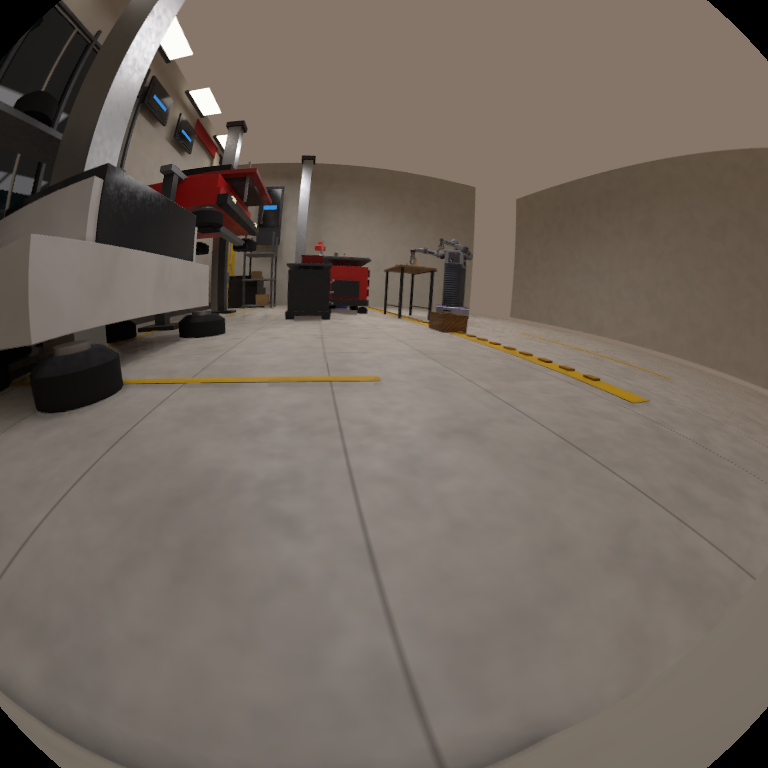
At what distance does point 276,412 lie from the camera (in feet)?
2.736

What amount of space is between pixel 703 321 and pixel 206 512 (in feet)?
25.348

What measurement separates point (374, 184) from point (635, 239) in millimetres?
7632

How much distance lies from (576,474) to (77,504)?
1.029 metres

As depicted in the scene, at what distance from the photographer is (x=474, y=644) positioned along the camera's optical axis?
233mm

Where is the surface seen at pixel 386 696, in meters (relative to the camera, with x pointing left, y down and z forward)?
(-0.002, 0.296, 0.176)

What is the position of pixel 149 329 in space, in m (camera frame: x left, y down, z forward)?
(2.585, -0.601, 2.599)

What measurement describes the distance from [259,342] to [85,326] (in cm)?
122.9

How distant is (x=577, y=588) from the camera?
28.5 cm

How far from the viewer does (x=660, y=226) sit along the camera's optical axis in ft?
13.817

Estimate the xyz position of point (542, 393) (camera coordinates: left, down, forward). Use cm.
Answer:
(-67.5, 4.0, 116.8)

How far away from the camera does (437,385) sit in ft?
3.916

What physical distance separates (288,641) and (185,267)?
2.430 m

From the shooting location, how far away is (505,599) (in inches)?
11.45

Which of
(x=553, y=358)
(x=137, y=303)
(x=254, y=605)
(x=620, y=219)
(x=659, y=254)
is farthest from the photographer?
(x=620, y=219)

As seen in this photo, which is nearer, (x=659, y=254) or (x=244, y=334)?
(x=244, y=334)

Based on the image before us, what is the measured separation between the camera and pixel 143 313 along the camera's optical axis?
1.319 meters

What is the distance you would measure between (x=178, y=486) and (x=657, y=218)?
8.763 metres

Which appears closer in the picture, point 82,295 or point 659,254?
point 82,295

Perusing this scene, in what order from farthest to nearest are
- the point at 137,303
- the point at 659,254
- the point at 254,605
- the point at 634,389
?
the point at 659,254
the point at 634,389
the point at 137,303
the point at 254,605

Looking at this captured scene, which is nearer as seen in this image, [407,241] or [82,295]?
[82,295]

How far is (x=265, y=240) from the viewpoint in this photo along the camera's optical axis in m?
7.469

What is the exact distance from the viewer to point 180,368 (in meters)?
1.232
